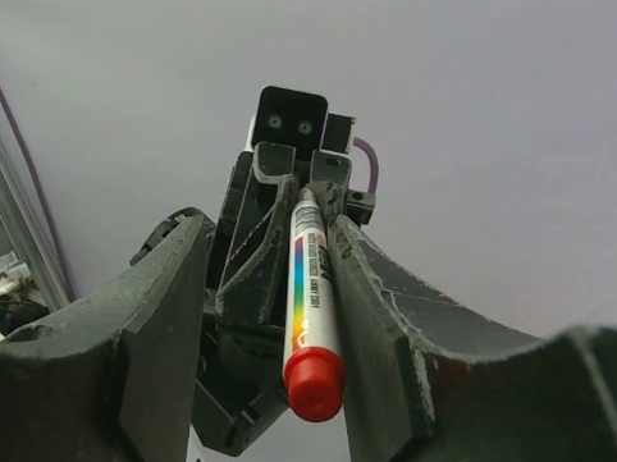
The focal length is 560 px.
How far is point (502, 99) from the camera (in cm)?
71.5
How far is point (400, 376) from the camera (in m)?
0.069
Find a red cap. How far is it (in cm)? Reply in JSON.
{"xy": [310, 375], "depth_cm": 8.8}
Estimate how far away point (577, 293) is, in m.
0.757
